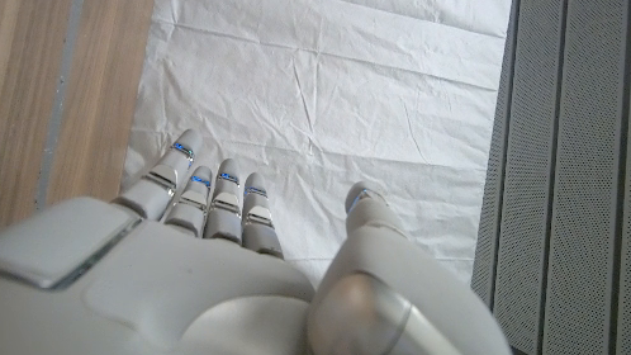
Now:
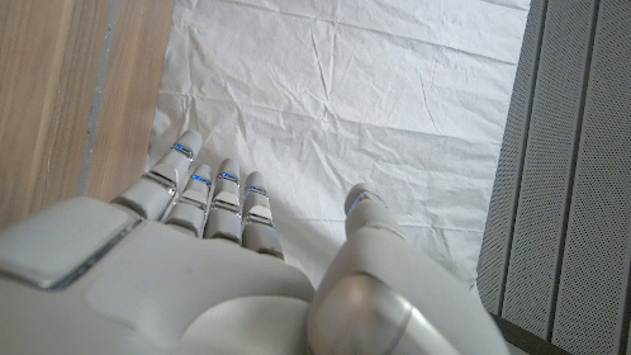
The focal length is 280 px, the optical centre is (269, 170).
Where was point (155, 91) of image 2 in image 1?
[126, 129]
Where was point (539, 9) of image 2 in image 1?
[510, 30]
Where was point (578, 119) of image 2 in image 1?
[553, 137]
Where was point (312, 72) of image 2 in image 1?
[295, 104]
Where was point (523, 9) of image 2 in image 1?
[501, 37]
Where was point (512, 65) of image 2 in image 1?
[493, 91]
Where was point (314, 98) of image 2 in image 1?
[298, 131]
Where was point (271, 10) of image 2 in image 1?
[251, 41]
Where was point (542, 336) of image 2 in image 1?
[533, 354]
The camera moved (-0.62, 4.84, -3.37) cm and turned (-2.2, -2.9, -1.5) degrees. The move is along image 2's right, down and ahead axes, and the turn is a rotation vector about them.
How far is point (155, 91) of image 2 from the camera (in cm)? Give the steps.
Same point in image 1: (126, 129)
Lens distortion: small, but non-square pixels can throw off triangulation
Depth by eye ~ 53.5 cm
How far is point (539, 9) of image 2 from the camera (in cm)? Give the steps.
Same point in image 1: (510, 30)
Lens distortion: small, but non-square pixels can throw off triangulation
Depth by eye ~ 136.4 cm
